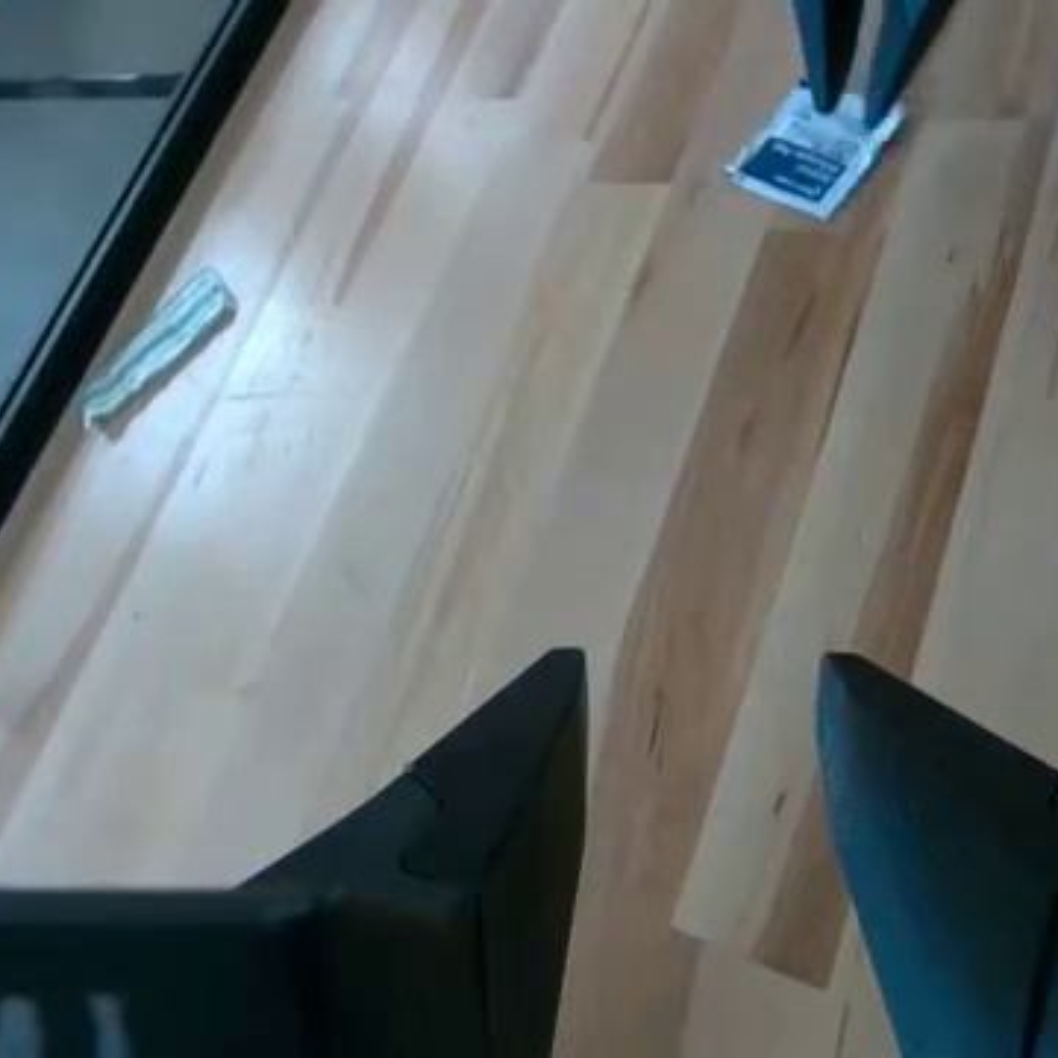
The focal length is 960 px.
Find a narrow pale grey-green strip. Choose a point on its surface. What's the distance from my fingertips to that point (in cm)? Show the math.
Where the fingertips would meet: pixel (718, 705), depth ≈ 11.0 cm
Narrow pale grey-green strip: pixel (160, 348), depth ≈ 44.3 cm
Ahead = object depth − fingertip depth = 44.3 − 11.0 = 33.3 cm
Right of the fingertips ≈ -23.0 cm
Down from the fingertips ≈ -10.8 cm
Distance = √(ahead² + right² + down²) = √(33.3² + (-23.0)² + (-10.8)²) = 41.9 cm
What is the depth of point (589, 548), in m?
0.32
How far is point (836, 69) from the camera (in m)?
0.30
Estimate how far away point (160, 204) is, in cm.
48.0
